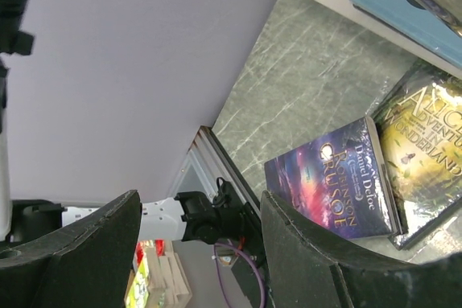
the pale blue book @ (422, 17) lateral side relative to the gripper	Right
the galaxy book @ (334, 181) lateral offset from jaws	7.0 inches right
gripper advance to level with the galaxy book @ (334, 181)	7.1 inches
distance, fingertips to the green-gold book @ (425, 152)	13.3 inches
the pale blue book @ (422, 17) along-axis offset from fingertips	9.0 inches
